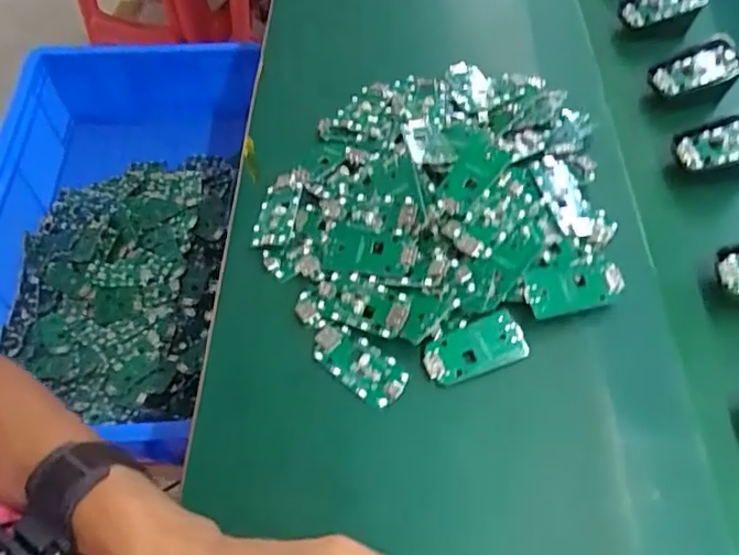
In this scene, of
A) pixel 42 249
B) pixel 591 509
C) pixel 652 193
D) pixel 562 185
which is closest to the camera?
pixel 591 509

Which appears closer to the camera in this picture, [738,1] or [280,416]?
[280,416]

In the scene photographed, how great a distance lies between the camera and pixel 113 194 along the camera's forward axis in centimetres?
93.9

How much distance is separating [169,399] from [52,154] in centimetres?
49.8

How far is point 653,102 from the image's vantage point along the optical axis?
53.2cm

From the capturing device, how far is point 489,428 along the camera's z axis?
365 millimetres

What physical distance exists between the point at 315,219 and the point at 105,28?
1403 mm

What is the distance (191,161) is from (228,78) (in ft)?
0.51

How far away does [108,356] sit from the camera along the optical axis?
0.78 m

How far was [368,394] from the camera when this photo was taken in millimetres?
376

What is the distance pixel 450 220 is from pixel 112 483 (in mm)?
256

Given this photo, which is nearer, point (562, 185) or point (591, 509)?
point (591, 509)

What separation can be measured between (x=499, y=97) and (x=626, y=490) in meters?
0.31

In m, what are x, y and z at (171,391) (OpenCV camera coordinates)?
(-0.239, 0.137, 0.749)

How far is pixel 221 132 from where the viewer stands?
1.17 metres

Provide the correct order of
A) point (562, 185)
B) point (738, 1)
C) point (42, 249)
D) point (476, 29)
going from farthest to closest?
point (476, 29) → point (42, 249) → point (738, 1) → point (562, 185)

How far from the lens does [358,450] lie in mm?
367

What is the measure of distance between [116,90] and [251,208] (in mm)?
687

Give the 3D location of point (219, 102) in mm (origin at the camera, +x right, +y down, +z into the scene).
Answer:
(-266, -311, 1116)

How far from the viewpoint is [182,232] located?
88.2cm

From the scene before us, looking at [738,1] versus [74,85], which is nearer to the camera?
[738,1]

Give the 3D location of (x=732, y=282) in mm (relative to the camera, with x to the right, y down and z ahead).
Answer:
(236, 3, 404)

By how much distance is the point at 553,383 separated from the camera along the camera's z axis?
375 millimetres
